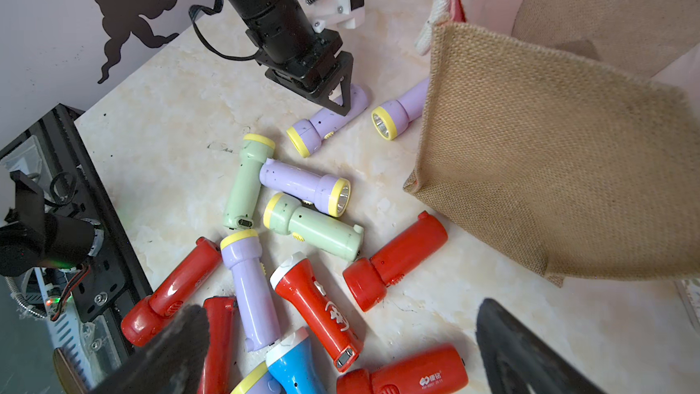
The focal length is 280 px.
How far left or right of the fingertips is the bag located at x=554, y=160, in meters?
Right 0.145 meters.
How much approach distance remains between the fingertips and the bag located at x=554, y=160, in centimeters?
10.8 centimeters.
